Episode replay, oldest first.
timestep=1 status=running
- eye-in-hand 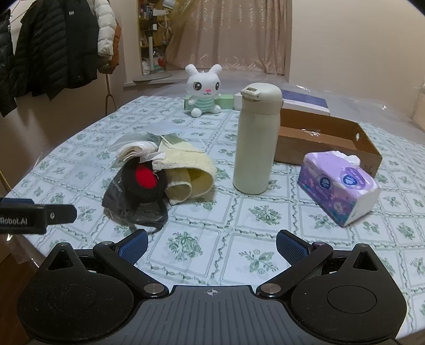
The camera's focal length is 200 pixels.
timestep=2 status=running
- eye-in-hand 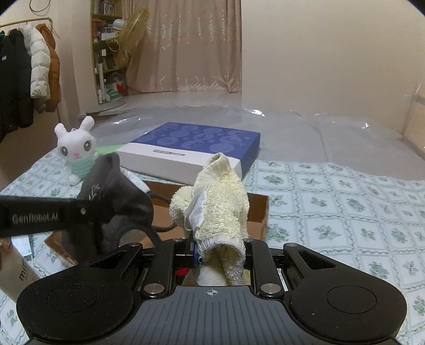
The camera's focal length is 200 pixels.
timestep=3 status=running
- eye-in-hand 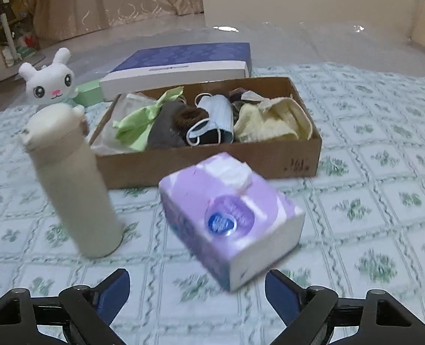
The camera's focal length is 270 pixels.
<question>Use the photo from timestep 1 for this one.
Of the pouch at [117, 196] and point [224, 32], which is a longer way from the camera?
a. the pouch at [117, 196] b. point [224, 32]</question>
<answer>b</answer>
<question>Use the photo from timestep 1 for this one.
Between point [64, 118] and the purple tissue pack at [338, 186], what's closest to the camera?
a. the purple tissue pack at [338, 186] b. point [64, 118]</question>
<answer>a</answer>
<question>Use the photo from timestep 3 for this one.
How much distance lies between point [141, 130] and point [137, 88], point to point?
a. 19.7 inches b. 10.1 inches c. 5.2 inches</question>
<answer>b</answer>
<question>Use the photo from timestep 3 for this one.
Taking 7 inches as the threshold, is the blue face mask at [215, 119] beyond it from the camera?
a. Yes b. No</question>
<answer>a</answer>
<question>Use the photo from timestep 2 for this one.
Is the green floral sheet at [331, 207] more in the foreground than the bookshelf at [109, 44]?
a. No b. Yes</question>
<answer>b</answer>
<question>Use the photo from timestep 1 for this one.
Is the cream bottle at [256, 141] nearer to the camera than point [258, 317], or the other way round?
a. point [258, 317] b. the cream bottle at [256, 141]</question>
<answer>a</answer>
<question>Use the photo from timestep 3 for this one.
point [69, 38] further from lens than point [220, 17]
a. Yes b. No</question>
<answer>a</answer>
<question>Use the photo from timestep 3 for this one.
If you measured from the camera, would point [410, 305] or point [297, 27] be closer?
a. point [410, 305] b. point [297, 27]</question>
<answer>a</answer>
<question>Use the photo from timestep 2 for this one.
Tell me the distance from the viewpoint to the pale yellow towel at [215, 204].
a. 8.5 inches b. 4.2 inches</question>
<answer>b</answer>
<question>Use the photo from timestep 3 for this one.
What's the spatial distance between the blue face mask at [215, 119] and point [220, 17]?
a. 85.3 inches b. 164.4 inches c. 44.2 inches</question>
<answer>c</answer>
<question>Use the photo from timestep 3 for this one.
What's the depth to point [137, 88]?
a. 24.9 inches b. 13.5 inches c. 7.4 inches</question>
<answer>a</answer>
